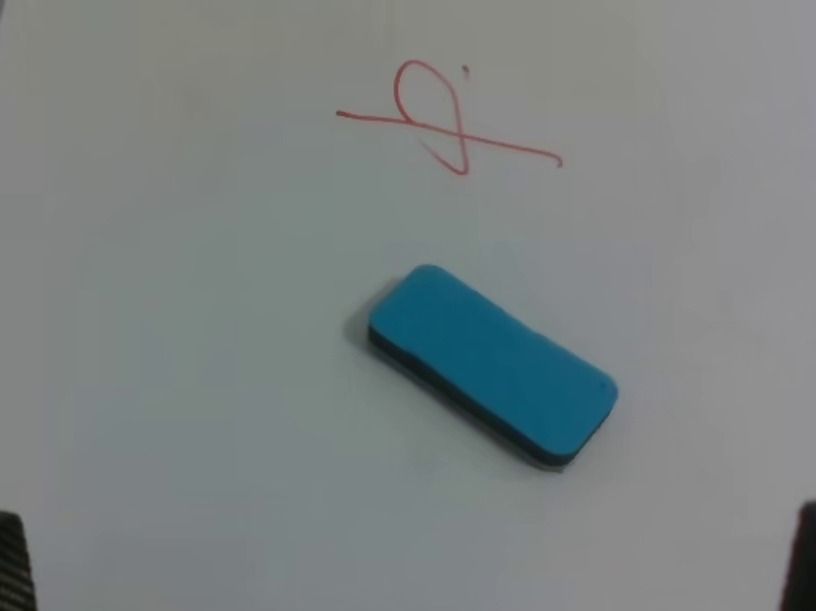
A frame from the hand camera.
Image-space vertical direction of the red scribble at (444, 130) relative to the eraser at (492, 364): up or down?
up
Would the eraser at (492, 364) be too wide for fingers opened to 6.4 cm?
no
